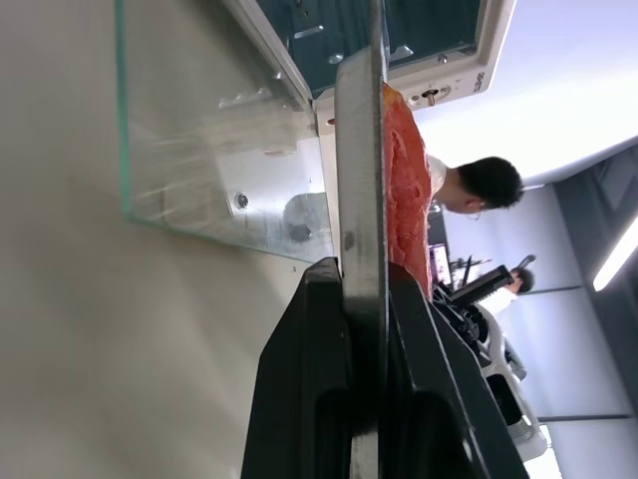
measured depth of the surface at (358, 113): 6.8 centimeters
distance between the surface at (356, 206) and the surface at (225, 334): 13.2 centimeters
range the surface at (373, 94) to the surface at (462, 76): 30.5 centimeters
